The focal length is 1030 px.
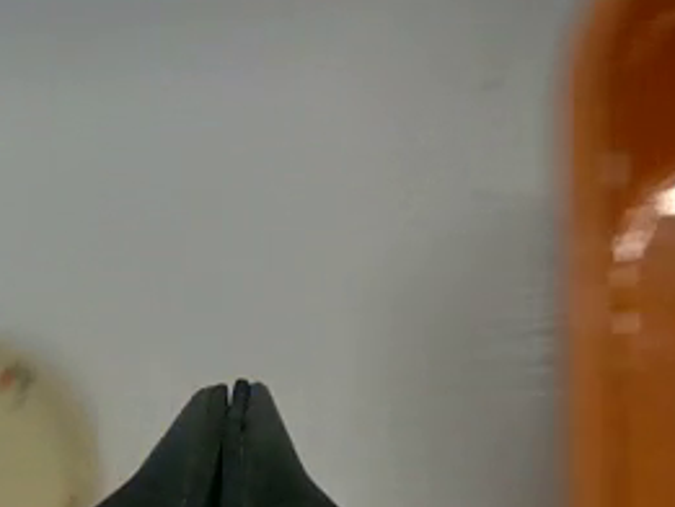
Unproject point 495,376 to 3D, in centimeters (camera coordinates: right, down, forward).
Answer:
(6.3, 4.9, 41.3)

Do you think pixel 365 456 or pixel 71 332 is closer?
pixel 365 456

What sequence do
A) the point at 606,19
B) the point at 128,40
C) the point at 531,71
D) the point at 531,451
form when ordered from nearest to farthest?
1. the point at 606,19
2. the point at 531,451
3. the point at 531,71
4. the point at 128,40

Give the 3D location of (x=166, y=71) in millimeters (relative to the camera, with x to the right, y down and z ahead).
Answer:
(-83, -88, 492)

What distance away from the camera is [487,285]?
42.6cm

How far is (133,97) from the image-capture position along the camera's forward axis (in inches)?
19.36

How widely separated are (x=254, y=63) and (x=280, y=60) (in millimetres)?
13

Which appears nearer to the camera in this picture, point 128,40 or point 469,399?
point 469,399

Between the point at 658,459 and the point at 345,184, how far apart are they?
17.3 centimetres

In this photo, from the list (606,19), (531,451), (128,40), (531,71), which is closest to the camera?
(606,19)

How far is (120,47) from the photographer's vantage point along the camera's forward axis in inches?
19.76

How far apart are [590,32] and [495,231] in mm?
166

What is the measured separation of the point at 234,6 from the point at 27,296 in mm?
170

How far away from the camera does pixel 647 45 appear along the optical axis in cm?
30.9

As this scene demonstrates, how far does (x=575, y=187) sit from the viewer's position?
262 mm

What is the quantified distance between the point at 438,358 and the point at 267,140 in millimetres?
128

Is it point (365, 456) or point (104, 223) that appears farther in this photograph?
point (104, 223)

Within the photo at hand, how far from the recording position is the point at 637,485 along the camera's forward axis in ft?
1.214

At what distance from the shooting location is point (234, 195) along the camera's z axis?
46.3 centimetres

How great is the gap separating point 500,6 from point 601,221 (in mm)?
215

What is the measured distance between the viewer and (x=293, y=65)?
47.7 centimetres

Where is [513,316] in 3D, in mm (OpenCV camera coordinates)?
(71, 26, 419)

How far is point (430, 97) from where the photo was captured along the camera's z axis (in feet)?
1.501
